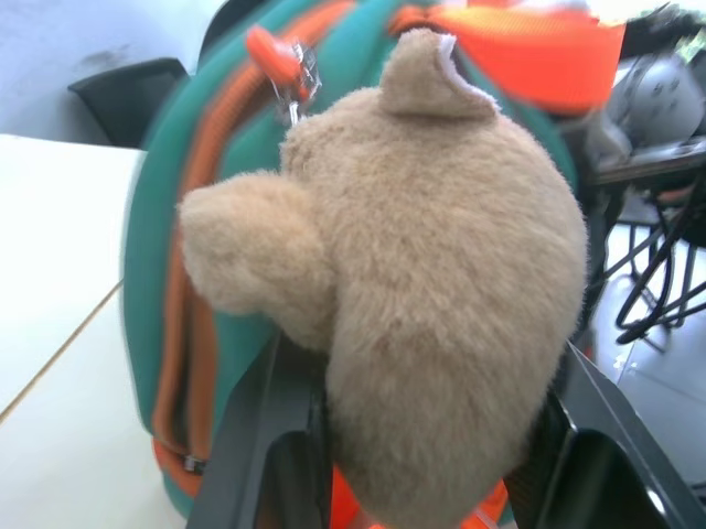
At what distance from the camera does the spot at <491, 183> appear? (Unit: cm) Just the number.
6.5

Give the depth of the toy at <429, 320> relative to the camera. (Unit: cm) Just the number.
5.8

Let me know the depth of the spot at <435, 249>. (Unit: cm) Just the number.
6.2

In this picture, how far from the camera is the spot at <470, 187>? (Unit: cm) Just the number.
6.5

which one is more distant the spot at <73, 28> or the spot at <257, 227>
spot at <73, 28>

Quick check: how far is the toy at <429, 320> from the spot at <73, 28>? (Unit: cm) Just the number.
101.8

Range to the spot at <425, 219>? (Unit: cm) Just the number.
6.3

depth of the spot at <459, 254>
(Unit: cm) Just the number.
6.1

